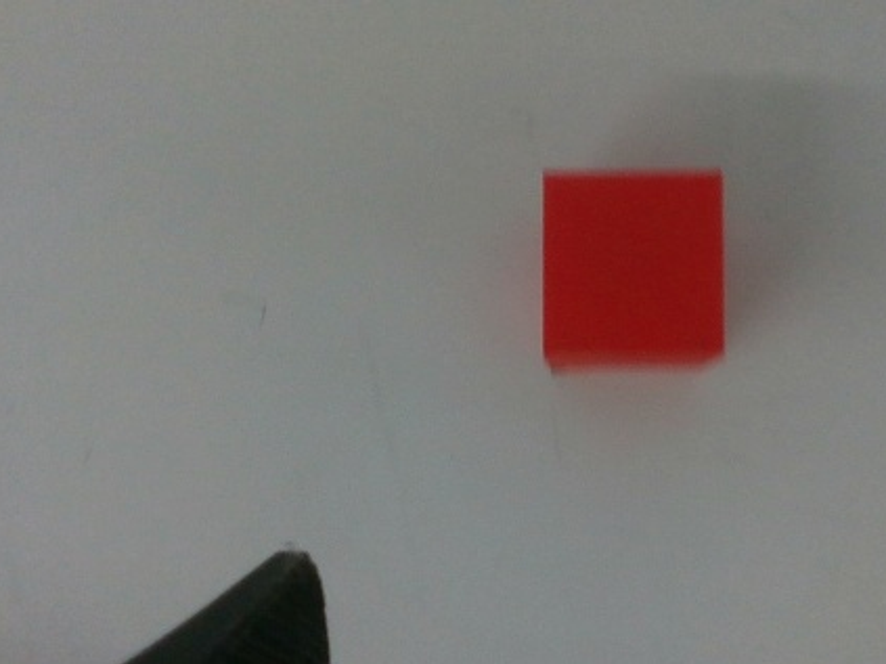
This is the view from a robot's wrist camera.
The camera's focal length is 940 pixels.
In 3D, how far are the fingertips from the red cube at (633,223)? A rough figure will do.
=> about 15 centimeters
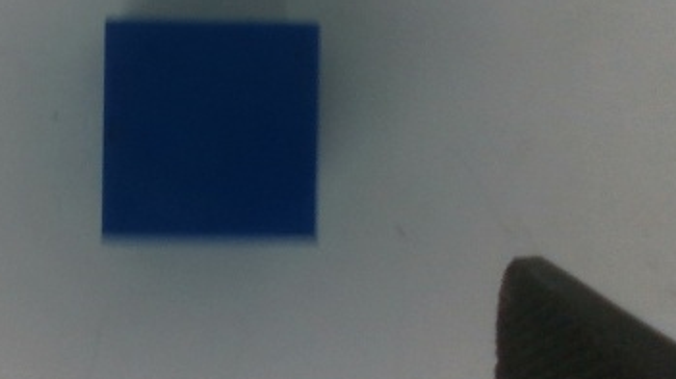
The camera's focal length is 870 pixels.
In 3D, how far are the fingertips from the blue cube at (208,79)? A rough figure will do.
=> about 9 centimeters
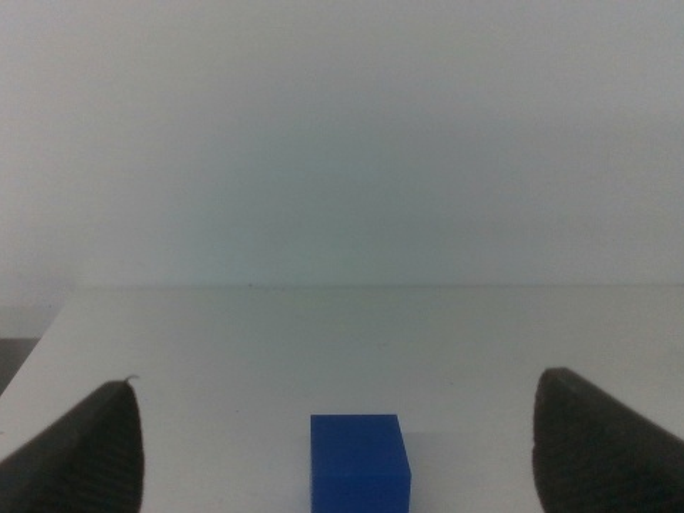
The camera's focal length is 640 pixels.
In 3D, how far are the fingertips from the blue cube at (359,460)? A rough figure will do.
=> about 23 centimeters
